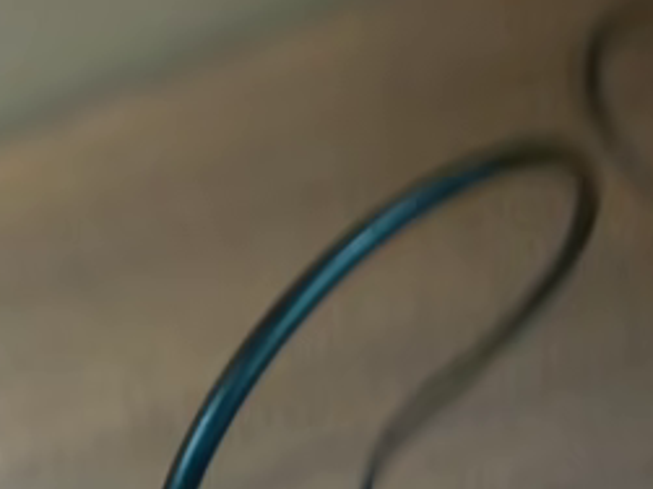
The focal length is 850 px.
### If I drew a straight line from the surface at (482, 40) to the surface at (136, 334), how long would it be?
About 9.2 inches

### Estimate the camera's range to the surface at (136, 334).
About 14.9 inches

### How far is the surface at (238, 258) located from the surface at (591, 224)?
About 6.2 inches

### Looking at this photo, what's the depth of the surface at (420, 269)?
About 15.5 inches

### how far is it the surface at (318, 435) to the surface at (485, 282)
About 4.0 inches

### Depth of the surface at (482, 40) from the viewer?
About 18.2 inches

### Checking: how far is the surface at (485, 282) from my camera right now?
About 15.4 inches

